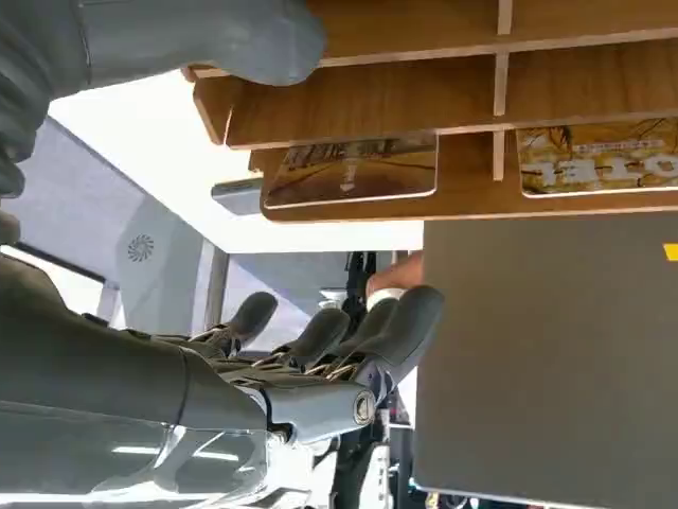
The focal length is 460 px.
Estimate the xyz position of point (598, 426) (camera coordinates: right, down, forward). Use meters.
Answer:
(0.132, 0.088, 0.233)

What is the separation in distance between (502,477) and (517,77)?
18.5 cm

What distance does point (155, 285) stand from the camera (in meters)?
1.36

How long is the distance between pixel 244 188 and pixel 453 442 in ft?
1.00

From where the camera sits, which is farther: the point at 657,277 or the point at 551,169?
the point at 657,277

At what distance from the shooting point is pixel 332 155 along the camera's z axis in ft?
0.54

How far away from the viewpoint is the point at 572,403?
0.24 meters

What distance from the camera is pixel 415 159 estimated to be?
0.15 m

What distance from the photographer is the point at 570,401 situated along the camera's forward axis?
24.2 centimetres

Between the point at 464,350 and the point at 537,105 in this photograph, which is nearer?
the point at 537,105

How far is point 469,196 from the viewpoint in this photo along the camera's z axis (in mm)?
176

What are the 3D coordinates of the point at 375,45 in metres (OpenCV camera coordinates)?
(0.012, -0.067, 0.146)

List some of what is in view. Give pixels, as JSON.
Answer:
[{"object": "cards", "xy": [628, 156]}]

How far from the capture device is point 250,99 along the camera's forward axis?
184mm

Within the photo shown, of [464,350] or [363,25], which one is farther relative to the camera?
[464,350]

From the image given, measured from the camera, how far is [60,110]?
14.55 inches

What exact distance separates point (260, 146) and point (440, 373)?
0.16 metres

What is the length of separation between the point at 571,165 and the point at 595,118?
2.2cm
